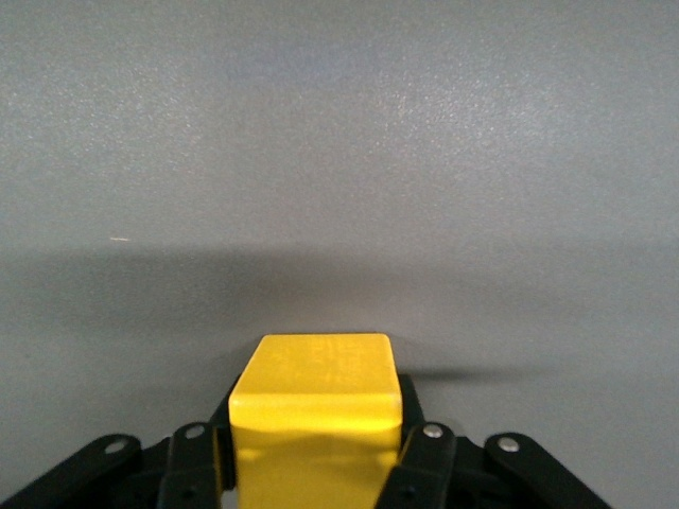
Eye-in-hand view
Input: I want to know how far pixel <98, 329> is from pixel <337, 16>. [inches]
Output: 5.8 inches
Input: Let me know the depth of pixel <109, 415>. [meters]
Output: 0.163 meters
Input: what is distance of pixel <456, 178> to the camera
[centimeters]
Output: 15.2 centimeters
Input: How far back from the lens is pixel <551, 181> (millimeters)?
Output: 154 millimeters
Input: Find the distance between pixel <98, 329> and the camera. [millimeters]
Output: 157 millimeters
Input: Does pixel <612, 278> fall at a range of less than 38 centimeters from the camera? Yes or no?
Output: yes
